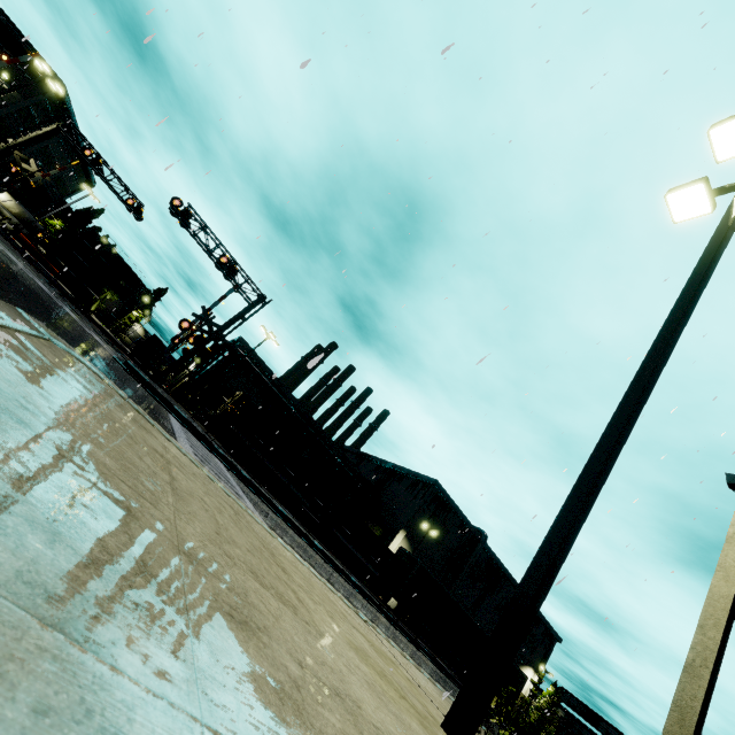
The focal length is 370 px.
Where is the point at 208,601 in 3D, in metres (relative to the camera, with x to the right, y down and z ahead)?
(-0.54, 0.79, 1.24)

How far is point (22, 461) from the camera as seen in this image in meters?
0.99

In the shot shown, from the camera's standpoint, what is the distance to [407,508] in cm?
5050

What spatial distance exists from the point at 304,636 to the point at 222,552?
60cm

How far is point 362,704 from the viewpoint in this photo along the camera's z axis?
5.61ft

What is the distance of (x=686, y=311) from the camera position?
16.6ft

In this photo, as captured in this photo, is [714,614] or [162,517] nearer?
[162,517]

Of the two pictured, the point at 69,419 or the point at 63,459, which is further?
the point at 69,419

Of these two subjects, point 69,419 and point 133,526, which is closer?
point 133,526

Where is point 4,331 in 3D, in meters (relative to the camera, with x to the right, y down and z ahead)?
(-2.00, -0.20, 2.02)

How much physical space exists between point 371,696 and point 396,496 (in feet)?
179

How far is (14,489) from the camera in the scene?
0.85 m

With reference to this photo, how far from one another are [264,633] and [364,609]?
1298 centimetres

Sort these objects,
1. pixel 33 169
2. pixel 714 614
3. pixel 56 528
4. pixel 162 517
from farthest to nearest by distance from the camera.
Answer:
pixel 33 169 > pixel 714 614 > pixel 162 517 > pixel 56 528

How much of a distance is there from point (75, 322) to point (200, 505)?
47.4 ft

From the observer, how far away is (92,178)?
57.0 metres

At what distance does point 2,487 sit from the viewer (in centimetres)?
82

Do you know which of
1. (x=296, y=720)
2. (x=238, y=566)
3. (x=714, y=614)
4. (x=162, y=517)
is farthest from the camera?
(x=714, y=614)

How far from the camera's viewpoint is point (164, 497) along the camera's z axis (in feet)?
6.19

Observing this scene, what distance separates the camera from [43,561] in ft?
2.39

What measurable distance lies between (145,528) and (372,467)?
211 feet

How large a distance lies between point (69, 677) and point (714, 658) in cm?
719

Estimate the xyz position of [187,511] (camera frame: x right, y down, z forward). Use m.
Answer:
(-1.00, 0.80, 2.04)
